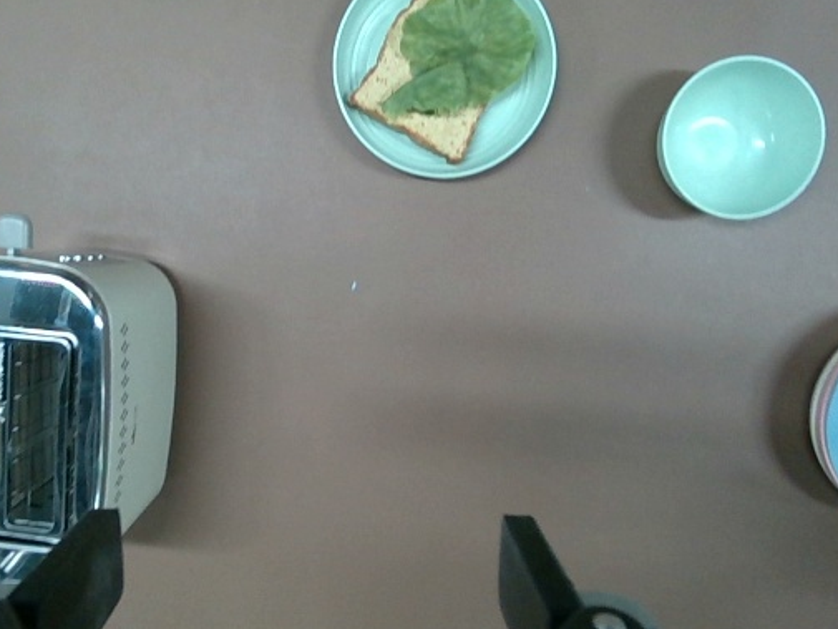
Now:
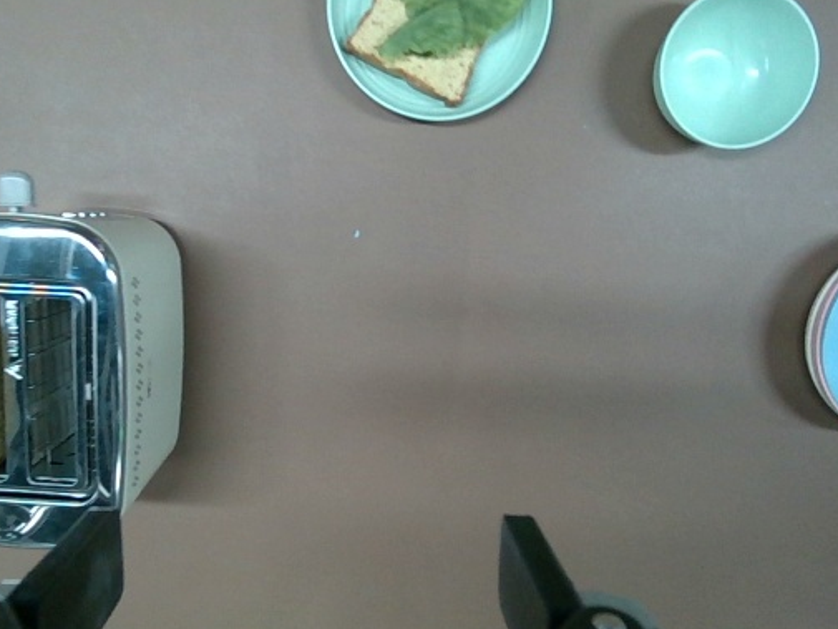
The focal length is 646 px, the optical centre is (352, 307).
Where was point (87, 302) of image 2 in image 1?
[73, 348]
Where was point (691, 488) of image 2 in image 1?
[688, 562]
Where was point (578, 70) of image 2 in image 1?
[582, 132]
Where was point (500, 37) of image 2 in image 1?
[503, 98]
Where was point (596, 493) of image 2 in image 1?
[589, 562]
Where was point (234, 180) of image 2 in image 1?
[234, 226]
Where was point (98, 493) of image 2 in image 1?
hidden
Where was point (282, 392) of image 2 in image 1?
[272, 440]
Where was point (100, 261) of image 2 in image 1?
[88, 308]
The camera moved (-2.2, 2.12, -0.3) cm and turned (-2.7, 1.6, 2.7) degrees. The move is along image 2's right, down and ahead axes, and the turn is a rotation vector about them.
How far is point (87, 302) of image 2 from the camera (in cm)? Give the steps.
Same point in image 1: (73, 348)
Lens distortion: small
With the camera's turn undone = (73, 348) rotated by (2.7, -1.6, -2.7) degrees = (54, 331)
Shift in x = 54 - 87 = -33 px
Pixels from centre = 54 - 352 = -298 px
Depth = (focal length · move right - pixels from centre · move ahead) / shift = (646 · (-2.2) - (-298) · (-0.3)) / (-33) = (-1421.2 - 89.4) / (-33) = -1510.6 / (-33) = 45.8 cm
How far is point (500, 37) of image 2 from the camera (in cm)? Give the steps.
Same point in image 1: (503, 98)
Lens distortion: small
With the camera's turn undone = (503, 98) rotated by (2.7, -1.6, -2.7) degrees = (476, 59)
Shift in x = 476 - 500 = -24 px
Pixels from centre = 476 - 352 = 124 px
Depth = (focal length · move right - pixels from centre · move ahead) / shift = (646 · (-2.2) - 124 · (-0.3)) / (-24) = (-1421.2 - (-37.2)) / (-24) = -1384 / (-24) = 57.7 cm
